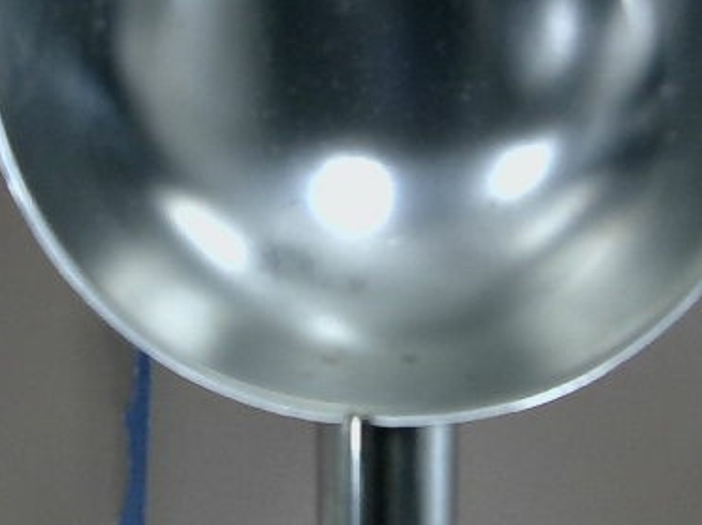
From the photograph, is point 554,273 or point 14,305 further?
point 14,305

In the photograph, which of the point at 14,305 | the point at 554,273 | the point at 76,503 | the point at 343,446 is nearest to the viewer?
the point at 343,446

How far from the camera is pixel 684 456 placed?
0.33 meters

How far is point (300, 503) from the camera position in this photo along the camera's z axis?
32.9 centimetres

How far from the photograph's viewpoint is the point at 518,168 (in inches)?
5.20

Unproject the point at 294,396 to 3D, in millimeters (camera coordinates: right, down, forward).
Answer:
(-7, 16, 105)

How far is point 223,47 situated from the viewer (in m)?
0.13

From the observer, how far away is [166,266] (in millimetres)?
117

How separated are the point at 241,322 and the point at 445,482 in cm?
3.3

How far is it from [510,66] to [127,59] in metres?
0.06

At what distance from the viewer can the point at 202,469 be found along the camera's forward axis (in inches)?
12.71

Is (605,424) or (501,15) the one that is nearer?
(501,15)

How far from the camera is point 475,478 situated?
33.0 cm

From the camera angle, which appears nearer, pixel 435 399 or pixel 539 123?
pixel 435 399

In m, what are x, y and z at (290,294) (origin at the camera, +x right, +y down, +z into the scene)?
(-0.008, 0.004, 0.121)

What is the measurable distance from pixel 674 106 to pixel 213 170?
6.9 centimetres

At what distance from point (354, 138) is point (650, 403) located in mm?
234

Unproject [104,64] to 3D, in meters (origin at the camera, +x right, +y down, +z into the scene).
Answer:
(-0.035, -0.028, 0.120)

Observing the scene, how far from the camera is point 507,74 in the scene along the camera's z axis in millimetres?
133

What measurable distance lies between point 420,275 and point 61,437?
233 millimetres

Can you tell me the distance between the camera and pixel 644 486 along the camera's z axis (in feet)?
1.10

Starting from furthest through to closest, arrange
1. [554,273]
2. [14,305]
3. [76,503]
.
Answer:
[76,503] → [14,305] → [554,273]
